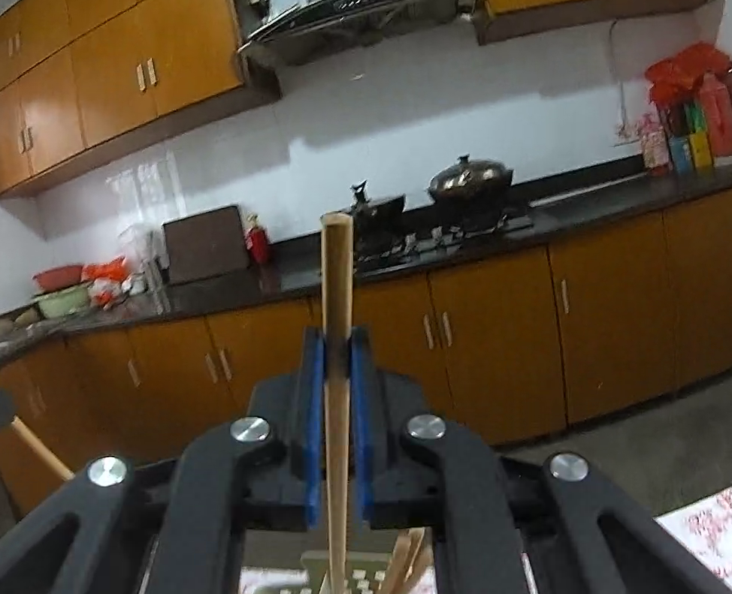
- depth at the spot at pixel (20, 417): 136 centimeters.
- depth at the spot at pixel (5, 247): 191 centimeters.
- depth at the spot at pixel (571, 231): 129 centimeters.
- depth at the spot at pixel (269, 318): 149 centimeters.
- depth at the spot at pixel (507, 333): 140 centimeters.
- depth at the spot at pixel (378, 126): 182 centimeters.
